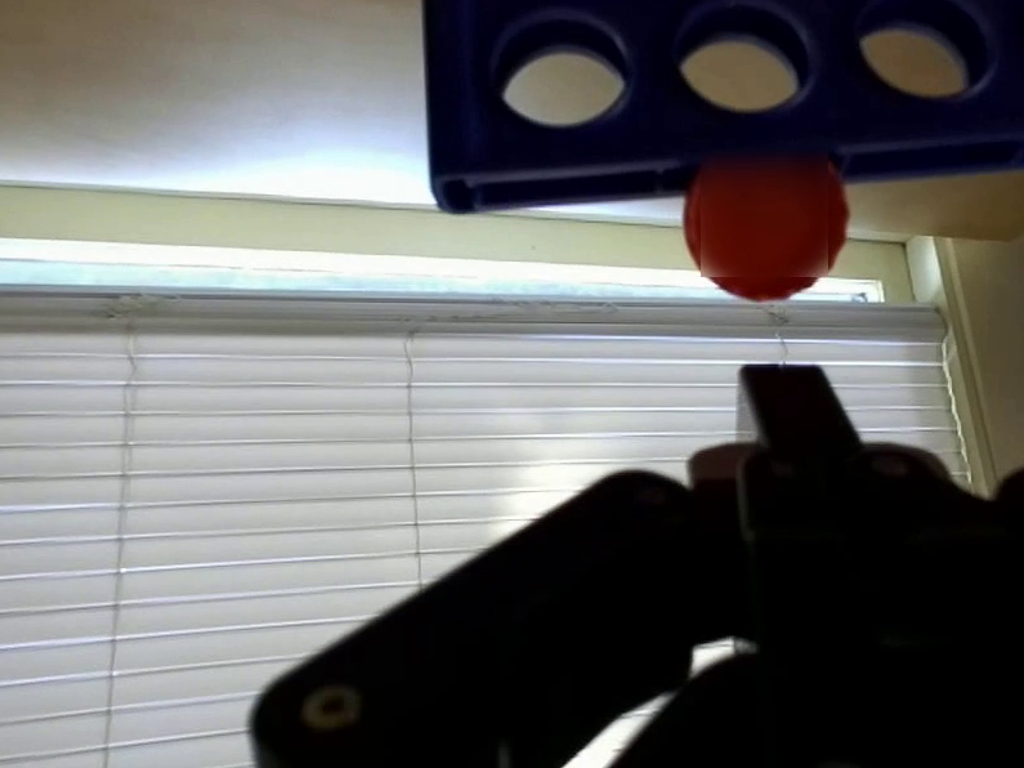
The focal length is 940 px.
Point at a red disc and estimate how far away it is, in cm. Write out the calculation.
Position in the image: (763, 205)
Endpoints: (686, 235), (847, 225)
Size in the image = √((847 - 686)² + (235 - 225)²) = 161 px
True size ≈ 2.9 cm
Distance = focal length × true size / size in the image = 940 × 2.9 / 161 = 16.9 cm
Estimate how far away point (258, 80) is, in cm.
56.3
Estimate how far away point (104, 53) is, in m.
0.525
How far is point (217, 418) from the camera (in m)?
0.684
